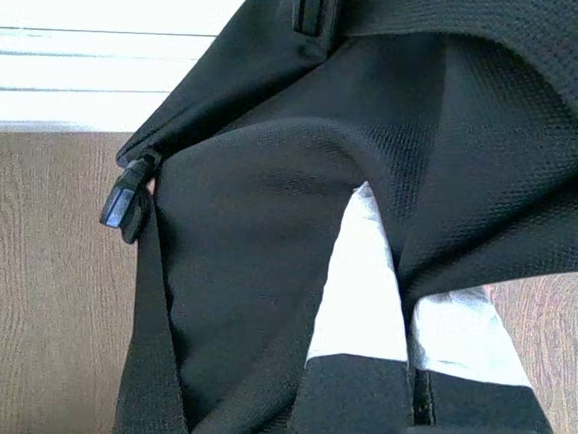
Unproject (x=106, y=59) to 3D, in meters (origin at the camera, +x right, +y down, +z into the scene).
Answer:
(-0.205, -0.178, 0.563)

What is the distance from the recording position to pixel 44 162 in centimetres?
62.0

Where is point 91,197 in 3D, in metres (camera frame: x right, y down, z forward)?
(-0.246, -0.024, 0.626)

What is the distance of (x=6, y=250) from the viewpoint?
61.4cm

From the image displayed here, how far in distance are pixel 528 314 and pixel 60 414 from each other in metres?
0.69

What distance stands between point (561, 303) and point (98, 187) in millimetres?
736

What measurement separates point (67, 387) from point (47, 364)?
0.04 meters

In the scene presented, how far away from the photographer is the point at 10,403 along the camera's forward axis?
60.0 cm

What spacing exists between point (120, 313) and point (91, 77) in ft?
0.94

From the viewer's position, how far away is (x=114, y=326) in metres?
0.62

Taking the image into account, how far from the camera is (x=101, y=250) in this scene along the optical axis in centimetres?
62.4

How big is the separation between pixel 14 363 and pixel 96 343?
0.09 meters

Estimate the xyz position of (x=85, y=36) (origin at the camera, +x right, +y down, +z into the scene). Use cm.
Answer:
(-22.3, -20.0, 55.3)

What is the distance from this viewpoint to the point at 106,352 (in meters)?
0.61

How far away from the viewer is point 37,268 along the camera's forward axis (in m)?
0.62

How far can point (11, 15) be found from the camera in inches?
21.92

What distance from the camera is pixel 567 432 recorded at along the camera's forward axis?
71.7 centimetres
